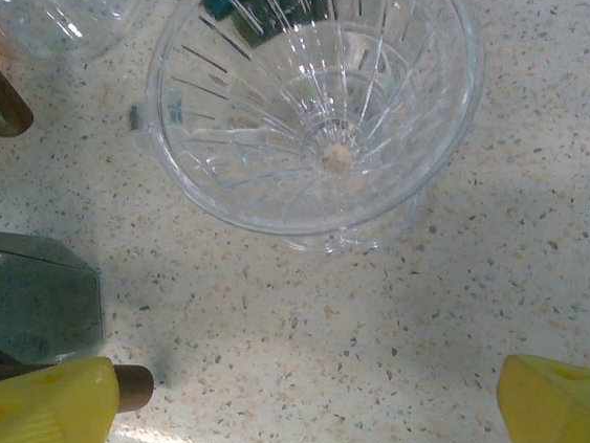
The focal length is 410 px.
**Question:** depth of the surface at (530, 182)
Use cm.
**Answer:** approximately 18.2 cm

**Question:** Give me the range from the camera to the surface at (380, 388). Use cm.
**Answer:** approximately 17.8 cm

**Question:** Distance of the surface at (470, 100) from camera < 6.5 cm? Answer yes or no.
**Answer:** no

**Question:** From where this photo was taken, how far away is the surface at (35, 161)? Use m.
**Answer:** approximately 0.249 m

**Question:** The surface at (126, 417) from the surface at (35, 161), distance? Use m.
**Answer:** approximately 0.160 m

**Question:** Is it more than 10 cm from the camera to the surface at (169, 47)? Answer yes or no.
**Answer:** yes

